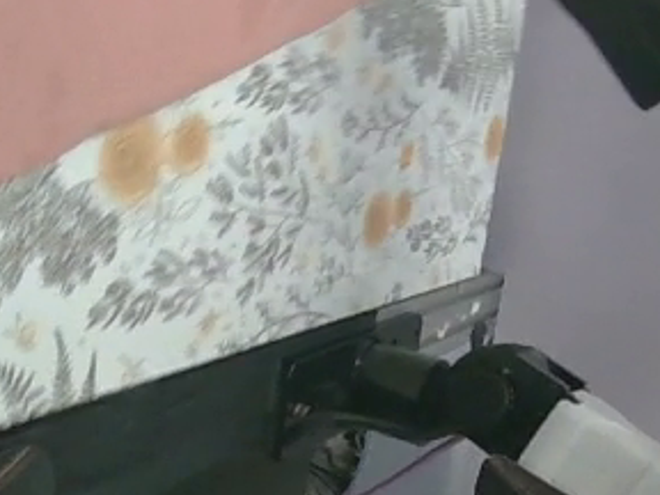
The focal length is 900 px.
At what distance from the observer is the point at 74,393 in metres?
0.393

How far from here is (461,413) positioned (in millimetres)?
562

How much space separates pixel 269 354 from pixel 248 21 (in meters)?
0.192

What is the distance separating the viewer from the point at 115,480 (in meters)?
0.431

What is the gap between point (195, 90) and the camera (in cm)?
42.8

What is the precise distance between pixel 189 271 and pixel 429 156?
0.950 feet

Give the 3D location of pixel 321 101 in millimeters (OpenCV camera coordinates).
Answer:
(-6, -83, 536)

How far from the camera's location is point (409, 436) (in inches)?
23.56

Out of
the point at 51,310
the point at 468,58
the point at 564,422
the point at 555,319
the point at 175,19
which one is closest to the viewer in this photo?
the point at 51,310

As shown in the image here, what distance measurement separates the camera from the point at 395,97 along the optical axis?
0.618m

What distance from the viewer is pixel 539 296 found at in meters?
0.866

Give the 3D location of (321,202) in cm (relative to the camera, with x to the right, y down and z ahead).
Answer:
(-0.6, -2.6, 55.9)

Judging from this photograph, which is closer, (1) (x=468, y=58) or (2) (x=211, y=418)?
(2) (x=211, y=418)

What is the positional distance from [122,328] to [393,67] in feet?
0.921

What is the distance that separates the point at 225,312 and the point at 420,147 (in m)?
0.244

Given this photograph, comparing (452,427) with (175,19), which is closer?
(175,19)

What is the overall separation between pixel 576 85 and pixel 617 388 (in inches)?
10.90

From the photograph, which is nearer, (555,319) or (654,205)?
(654,205)

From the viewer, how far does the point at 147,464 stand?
1.483ft

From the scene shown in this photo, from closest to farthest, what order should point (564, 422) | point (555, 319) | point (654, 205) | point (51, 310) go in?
point (51, 310) < point (564, 422) < point (654, 205) < point (555, 319)

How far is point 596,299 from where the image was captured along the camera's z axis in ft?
2.764

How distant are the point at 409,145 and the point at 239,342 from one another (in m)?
0.219

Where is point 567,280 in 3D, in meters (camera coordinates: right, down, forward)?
(0.218, 0.032, 0.852)
